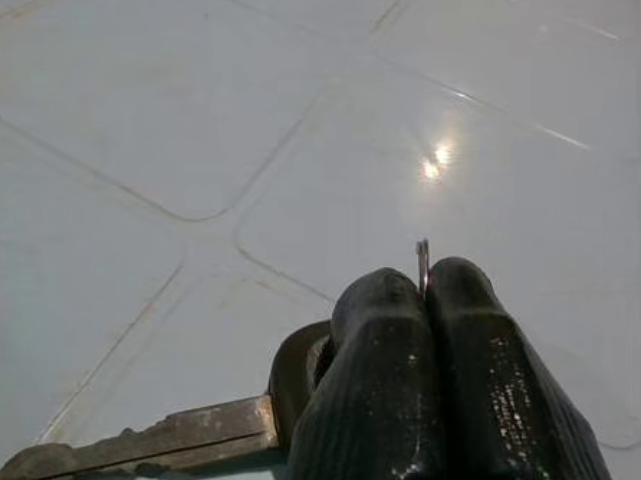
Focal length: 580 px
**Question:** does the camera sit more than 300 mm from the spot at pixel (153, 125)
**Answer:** no

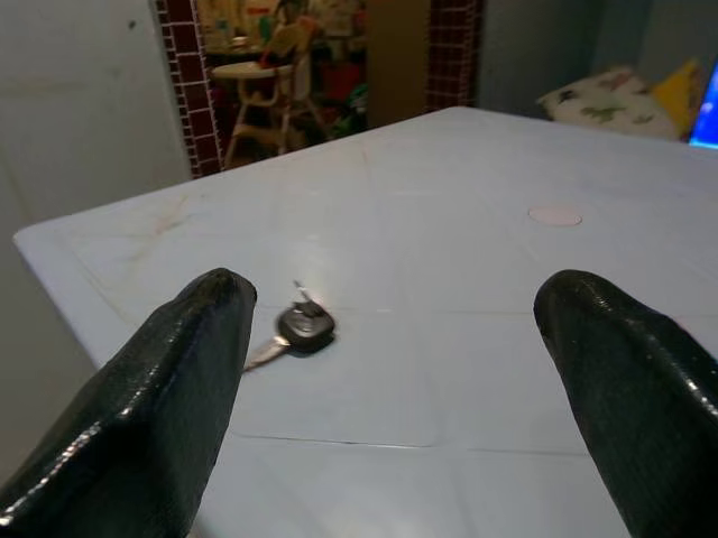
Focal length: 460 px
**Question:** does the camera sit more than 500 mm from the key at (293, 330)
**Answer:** no

